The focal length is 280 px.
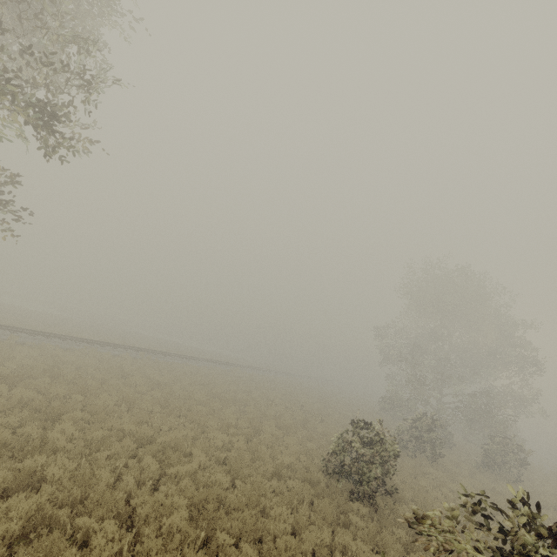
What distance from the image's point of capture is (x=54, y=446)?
27.0 ft

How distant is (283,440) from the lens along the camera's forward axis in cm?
1515

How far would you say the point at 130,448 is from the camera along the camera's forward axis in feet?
27.8

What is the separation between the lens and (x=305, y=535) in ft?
24.9

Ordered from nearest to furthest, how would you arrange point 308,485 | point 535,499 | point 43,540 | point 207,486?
point 43,540
point 207,486
point 308,485
point 535,499

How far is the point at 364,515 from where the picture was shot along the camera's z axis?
9445 mm

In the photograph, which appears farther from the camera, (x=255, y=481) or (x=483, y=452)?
(x=483, y=452)

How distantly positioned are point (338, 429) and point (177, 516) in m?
14.9

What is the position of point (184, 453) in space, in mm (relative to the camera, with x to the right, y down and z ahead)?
(-3477, 6518, 10352)

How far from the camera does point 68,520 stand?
5938 millimetres

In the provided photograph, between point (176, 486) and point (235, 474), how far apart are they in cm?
254

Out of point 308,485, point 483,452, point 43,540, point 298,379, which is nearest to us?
point 43,540

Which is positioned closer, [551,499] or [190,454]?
[190,454]

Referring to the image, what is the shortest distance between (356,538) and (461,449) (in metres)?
23.1

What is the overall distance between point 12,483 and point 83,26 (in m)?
14.4

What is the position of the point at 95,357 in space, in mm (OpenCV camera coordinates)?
(-14647, 6297, 22266)

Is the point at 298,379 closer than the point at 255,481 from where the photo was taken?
No

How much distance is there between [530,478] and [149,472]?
2711cm

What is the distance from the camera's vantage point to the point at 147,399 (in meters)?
14.8

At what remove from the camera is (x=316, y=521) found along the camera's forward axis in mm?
8031

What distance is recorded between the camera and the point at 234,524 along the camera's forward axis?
277 inches

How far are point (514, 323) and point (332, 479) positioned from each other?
87.6ft
